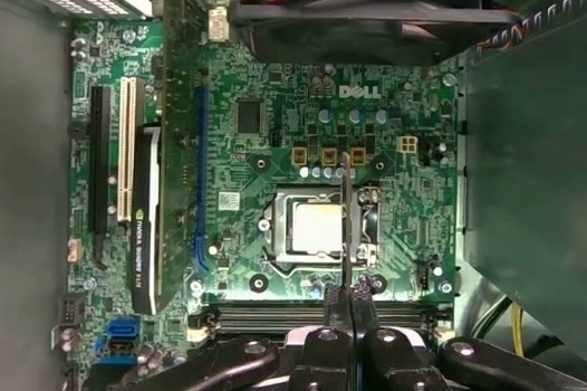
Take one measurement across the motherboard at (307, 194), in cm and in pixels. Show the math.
Physical size ~ 24.3 cm
Edges: (70, 191), (455, 196)
Apparent size = sqrt((455 - 70)**2 + (196 - 191)**2) = 385 px
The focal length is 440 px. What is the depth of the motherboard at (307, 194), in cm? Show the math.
Distance from the camera = focal length * physical size / apparent size = 440 * 24.3 / 385 = 27.8 cm
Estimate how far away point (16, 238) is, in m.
0.229
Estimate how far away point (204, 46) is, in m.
0.279
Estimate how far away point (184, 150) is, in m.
0.237
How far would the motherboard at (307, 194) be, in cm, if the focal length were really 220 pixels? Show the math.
Distance from the camera = focal length * physical size / apparent size = 220 * 24.3 / 385 = 13.9 cm
